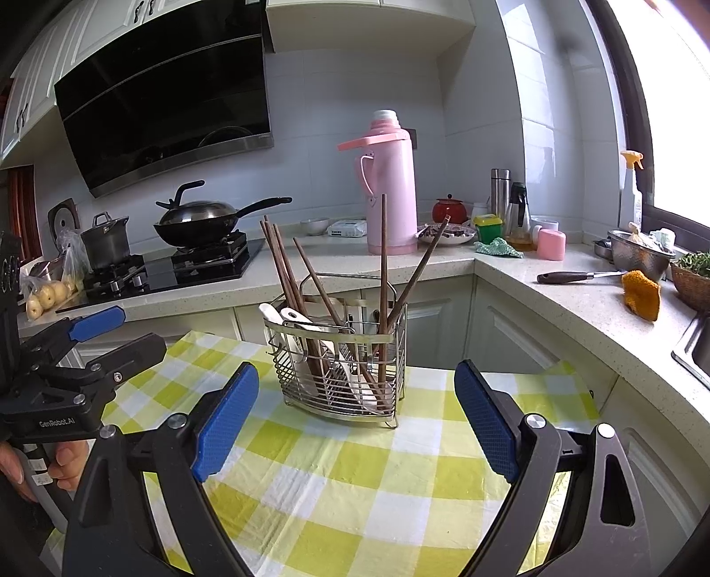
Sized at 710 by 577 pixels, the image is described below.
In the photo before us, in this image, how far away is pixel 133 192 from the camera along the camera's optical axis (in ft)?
2.884

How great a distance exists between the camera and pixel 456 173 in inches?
40.47

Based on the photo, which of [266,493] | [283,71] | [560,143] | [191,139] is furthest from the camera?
[283,71]

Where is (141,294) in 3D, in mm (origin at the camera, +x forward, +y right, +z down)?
(567, -577, 3)

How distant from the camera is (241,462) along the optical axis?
0.869 feet

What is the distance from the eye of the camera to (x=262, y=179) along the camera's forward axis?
1.004m

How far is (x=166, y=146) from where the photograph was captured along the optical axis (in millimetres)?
747

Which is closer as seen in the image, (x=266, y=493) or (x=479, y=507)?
(x=479, y=507)

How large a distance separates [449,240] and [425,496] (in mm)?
612

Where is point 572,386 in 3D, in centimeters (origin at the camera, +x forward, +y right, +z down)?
(31.6, 34.1, 14.9)

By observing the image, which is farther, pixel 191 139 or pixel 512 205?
pixel 191 139

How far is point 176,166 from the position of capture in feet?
2.732

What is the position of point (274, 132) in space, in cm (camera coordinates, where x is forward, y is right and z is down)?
(93.6, -33.5, -65.0)

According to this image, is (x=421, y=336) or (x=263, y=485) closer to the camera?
(x=263, y=485)

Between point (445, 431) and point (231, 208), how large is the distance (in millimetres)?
820

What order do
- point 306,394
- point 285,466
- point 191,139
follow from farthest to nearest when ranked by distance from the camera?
1. point 191,139
2. point 306,394
3. point 285,466

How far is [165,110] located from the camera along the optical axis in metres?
0.633

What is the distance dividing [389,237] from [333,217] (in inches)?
20.51

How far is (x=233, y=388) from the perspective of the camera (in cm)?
8.8

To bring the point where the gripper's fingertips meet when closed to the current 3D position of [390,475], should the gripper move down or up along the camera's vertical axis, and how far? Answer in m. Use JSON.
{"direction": "down", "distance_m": 0.163}

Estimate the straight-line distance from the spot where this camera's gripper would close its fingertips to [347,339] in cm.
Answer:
12.8

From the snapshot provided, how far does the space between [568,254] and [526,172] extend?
0.888 ft

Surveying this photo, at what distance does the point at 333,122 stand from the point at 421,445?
3.687ft

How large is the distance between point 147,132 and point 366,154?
2.848 ft

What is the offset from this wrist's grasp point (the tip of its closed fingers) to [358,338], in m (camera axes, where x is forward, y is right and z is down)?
(0.127, 0.000, 0.007)

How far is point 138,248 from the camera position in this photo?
986mm

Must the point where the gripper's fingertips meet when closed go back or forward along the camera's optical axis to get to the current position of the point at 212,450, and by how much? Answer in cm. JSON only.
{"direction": "back", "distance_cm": 6.3}
